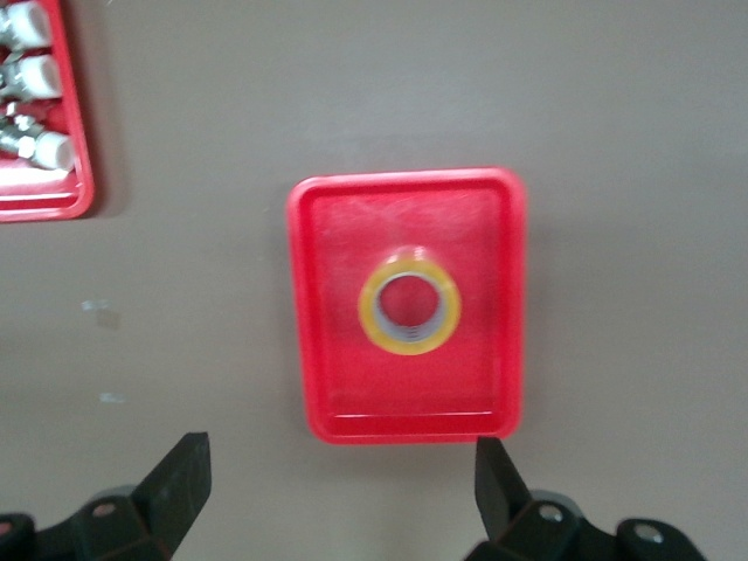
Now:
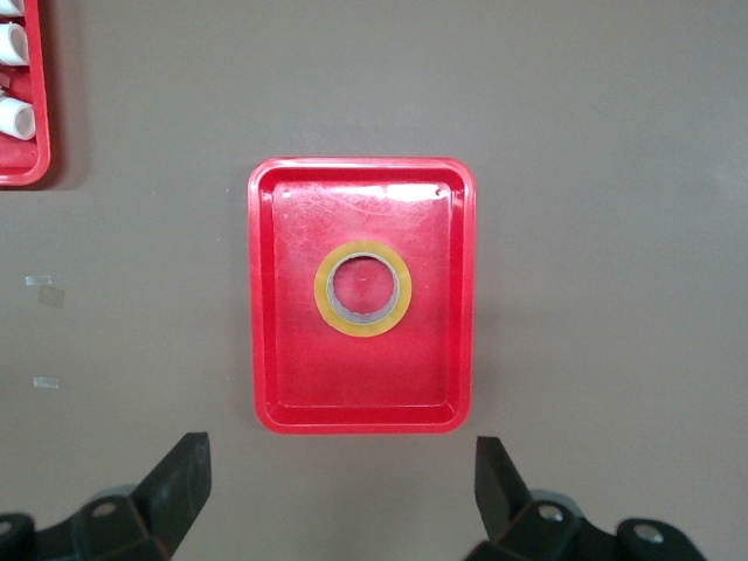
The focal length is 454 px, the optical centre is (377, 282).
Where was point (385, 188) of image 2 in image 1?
[428, 200]
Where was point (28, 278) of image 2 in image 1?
[85, 303]
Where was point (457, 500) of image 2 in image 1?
hidden
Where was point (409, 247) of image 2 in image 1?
[455, 258]
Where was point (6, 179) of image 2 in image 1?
[54, 212]
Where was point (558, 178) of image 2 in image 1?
[616, 179]
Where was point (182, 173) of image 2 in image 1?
[220, 194]
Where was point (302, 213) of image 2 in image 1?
[342, 229]
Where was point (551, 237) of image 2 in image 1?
[607, 243]
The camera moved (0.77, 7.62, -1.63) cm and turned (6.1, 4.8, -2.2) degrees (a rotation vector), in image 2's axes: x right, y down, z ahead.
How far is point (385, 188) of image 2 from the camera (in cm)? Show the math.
Same point in image 1: (428, 200)
Lens distortion: small
Without the rotation = (428, 200) rotated by (-6.1, -4.8, 2.2) degrees = (391, 251)
Disparity in y = 251 - 188 = 63 px
Pixels from centre = 251 - 282 = -31 px
Depth = (focal length · move down - pixels from centre · move ahead) / disparity = (454 · 7.62 - (-31) · (-1.63)) / 63 = (3459.48 - 50.53) / 63 = 3408.95 / 63 = 54.1 cm
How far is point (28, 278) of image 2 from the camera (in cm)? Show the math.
Same point in image 1: (85, 303)
Lens distortion: small
Without the rotation = (85, 303) rotated by (-6.1, -4.8, 2.2) degrees = (23, 342)
Disparity in y = 342 - 278 = 64 px
Pixels from centre = 342 - 282 = 60 px
Depth = (focal length · move down - pixels from centre · move ahead) / disparity = (454 · 7.62 - 60 · (-1.63)) / 64 = (3459.48 - (-97.8)) / 64 = 3557.28 / 64 = 55.6 cm
